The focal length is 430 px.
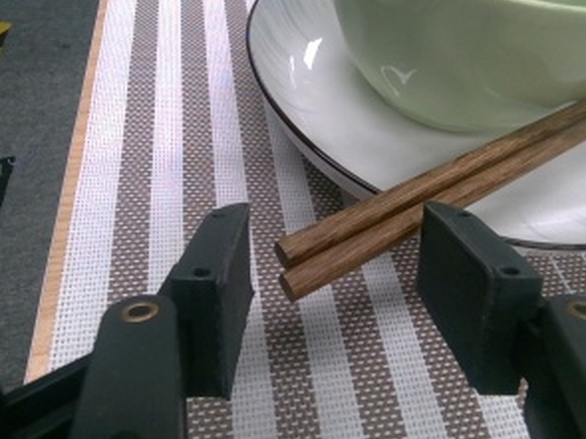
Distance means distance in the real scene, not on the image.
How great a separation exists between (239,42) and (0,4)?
142.6 centimetres

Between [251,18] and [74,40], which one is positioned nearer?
[251,18]

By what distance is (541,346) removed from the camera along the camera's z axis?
6.4 centimetres

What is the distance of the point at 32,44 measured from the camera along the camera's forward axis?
1148 millimetres

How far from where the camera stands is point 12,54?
111.5cm

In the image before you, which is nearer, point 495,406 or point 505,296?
point 505,296

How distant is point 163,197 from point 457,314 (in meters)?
0.11

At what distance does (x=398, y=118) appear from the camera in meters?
0.17

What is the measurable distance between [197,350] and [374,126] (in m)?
0.12

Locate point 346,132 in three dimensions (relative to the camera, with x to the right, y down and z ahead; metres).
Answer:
(0.021, -0.034, 0.166)

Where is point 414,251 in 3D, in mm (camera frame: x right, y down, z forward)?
(41, 11, 147)

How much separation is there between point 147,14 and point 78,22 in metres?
1.23

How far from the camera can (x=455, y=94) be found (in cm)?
13.8

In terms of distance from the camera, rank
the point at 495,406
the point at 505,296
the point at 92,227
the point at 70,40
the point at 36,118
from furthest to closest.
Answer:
the point at 70,40, the point at 36,118, the point at 92,227, the point at 495,406, the point at 505,296

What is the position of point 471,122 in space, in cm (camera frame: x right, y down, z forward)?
(6.4, -3.5, 15.3)

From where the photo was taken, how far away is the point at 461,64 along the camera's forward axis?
0.406ft

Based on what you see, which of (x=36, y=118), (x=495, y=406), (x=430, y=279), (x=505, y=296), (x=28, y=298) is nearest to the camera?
(x=505, y=296)

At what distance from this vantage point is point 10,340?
0.71m

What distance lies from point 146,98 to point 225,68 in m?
0.04

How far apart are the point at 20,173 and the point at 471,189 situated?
1.01 m

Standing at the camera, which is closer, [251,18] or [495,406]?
[495,406]

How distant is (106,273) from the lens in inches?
5.24

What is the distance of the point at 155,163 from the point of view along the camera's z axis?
16.0 centimetres
